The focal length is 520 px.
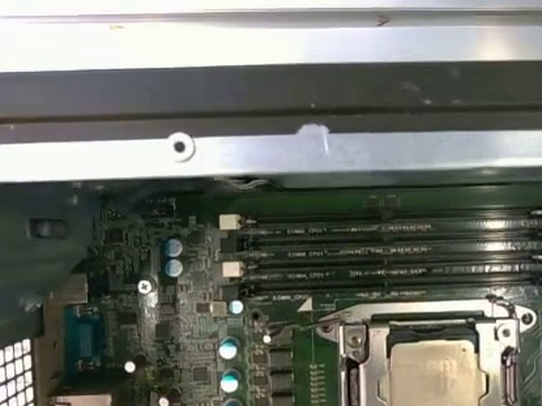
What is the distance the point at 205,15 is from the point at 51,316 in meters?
0.159

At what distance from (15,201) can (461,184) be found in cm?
18.1

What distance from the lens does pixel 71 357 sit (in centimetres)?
22.7

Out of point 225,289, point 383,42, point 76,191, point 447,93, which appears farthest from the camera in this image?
point 383,42

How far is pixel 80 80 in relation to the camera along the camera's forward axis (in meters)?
0.091

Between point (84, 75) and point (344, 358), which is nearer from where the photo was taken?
point (84, 75)

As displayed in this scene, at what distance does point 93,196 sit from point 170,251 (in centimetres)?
4.9

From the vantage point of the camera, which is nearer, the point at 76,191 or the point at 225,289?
the point at 76,191

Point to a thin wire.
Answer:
(294, 328)

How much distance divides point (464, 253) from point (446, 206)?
0.023 m

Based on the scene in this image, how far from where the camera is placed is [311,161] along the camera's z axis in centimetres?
9.0

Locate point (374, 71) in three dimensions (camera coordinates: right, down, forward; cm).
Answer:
(1.8, -2.2, 8.9)

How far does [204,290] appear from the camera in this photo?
0.237m

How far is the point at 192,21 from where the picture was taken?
26.5 centimetres

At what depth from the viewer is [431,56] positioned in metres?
0.263

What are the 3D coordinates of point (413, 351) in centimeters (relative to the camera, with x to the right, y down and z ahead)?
(6.4, 6.7, 22.5)

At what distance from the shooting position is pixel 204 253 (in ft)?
0.781

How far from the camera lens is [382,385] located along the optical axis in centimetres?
22.6
